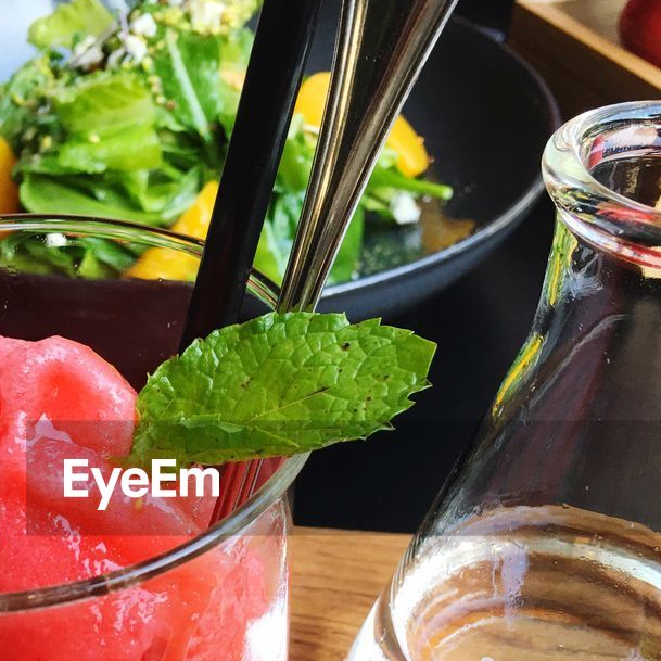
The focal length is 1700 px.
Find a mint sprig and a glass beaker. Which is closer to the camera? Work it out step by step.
Mint sprig: at (279, 388), depth ≈ 24.6 cm
Glass beaker: at (597, 561), depth ≈ 29.9 cm
Compare the depths: 24.6 < 29.9
Closer: mint sprig
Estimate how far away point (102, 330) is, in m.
0.289
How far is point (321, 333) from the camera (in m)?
0.248
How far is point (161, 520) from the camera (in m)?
0.252
